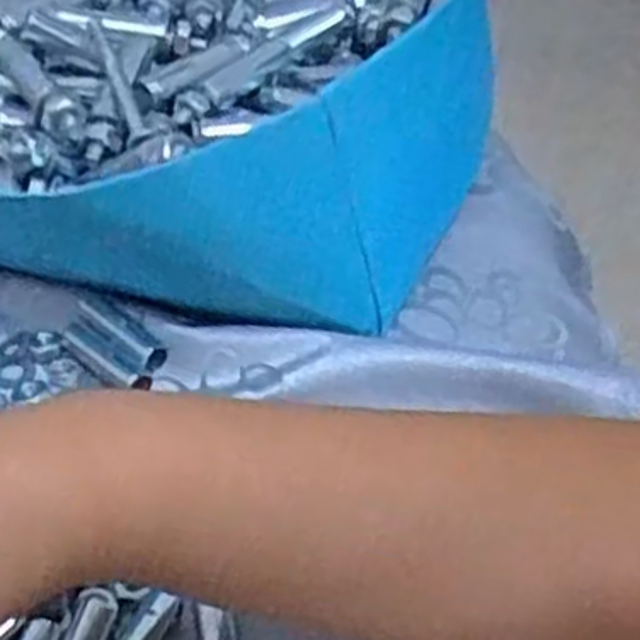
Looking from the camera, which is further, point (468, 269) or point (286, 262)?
point (468, 269)

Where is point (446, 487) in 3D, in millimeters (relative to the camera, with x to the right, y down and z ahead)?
(31, 41, 261)

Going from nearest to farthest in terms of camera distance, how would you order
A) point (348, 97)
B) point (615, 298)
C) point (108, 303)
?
point (348, 97) < point (108, 303) < point (615, 298)

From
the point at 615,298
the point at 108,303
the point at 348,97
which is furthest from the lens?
the point at 615,298

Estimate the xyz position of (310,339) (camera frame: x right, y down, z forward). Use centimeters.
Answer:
(-0.3, 0.7, 38.2)

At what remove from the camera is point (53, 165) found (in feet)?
1.204

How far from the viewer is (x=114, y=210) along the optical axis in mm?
348

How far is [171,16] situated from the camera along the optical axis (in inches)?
16.29

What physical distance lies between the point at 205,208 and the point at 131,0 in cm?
11.7

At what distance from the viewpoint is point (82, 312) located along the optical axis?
15.78 inches

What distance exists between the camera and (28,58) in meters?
0.384

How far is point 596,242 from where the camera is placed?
169.7 cm

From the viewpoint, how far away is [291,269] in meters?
0.374

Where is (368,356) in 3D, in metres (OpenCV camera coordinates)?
(0.017, 0.013, 0.375)

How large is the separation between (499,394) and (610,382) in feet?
0.127

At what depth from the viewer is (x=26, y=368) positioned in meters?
0.395

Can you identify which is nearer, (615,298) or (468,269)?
(468,269)

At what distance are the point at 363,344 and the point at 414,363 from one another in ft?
0.064

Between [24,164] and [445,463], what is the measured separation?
18.0 centimetres

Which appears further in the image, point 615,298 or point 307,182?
point 615,298

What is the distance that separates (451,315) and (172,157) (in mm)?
130

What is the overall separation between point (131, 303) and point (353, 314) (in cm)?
8.3

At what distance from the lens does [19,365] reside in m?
0.395
